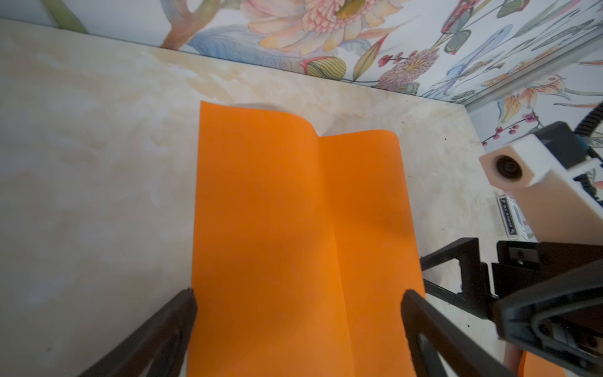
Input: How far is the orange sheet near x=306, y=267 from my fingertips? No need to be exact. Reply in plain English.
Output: The orange sheet near x=306, y=267 is 3 centimeters away.
